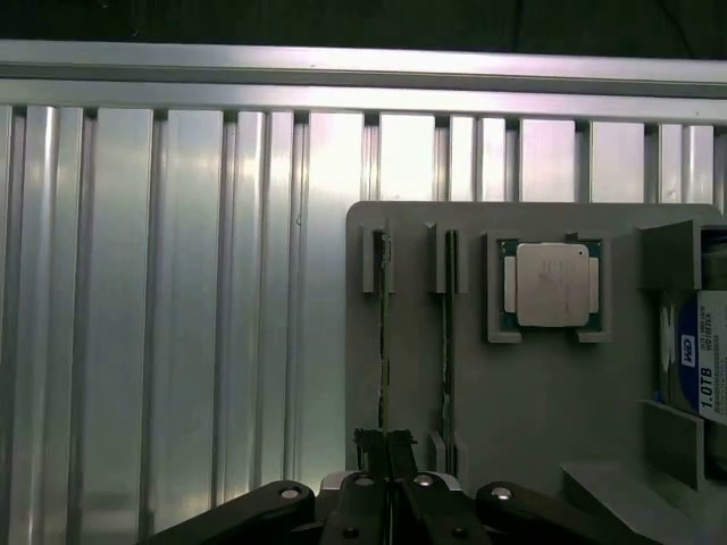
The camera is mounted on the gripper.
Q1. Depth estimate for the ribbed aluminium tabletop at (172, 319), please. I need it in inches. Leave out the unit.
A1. 9.7

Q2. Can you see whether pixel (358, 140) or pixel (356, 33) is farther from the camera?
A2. pixel (356, 33)

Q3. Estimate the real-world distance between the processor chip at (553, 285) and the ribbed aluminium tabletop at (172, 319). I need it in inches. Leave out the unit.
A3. 8.1

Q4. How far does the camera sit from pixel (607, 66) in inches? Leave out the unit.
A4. 10.0

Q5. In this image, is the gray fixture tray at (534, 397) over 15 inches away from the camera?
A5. no

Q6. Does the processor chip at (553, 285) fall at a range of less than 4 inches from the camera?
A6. no

